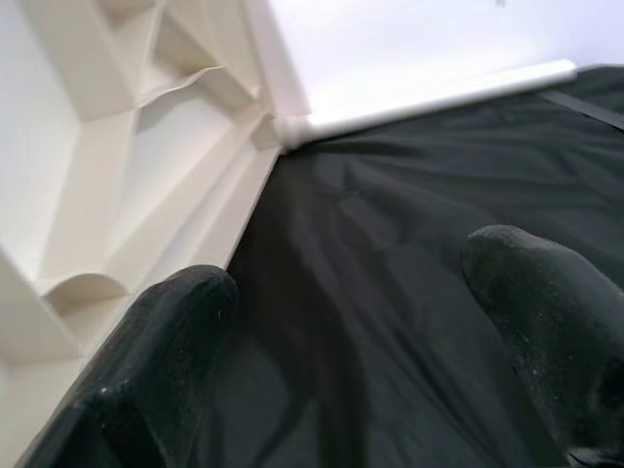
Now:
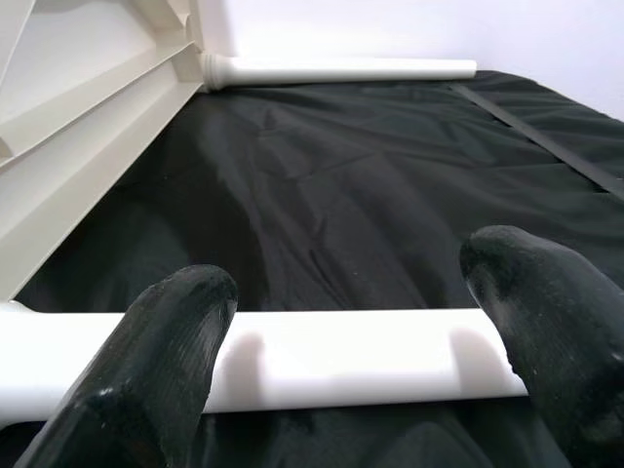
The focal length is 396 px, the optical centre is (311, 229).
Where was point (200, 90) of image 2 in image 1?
[279, 153]
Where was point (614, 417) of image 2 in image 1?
on the gripper
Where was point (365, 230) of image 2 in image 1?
[473, 322]
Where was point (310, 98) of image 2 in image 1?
[390, 144]
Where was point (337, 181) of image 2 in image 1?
[432, 250]
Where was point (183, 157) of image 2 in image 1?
[268, 238]
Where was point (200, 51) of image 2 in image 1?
[273, 116]
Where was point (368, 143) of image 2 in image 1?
[461, 193]
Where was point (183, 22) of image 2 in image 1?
[255, 96]
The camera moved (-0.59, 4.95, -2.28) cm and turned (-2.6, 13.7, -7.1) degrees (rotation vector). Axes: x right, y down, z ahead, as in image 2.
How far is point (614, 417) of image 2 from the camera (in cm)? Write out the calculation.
Match in image 1: it moves with the camera, so can't triangulate
Estimated depth: about 5.8 cm
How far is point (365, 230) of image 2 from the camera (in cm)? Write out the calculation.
Match in image 1: (473, 322)
Lens distortion: small
With the camera's turn undone = (473, 322) rotated by (2.6, -13.7, 7.1) degrees = (359, 310)
Parallax in y = 310 - 230 = 80 px
Pixels from centre = 310 - 229 = 81 px
Depth = (focal length * move down - pixels from centre * move ahead) / parallax = (396 * 4.95 - 81 * (-2.28)) / 80 = (1960.2 - (-184.68)) / 80 = 2144.88 / 80 = 26.8 cm
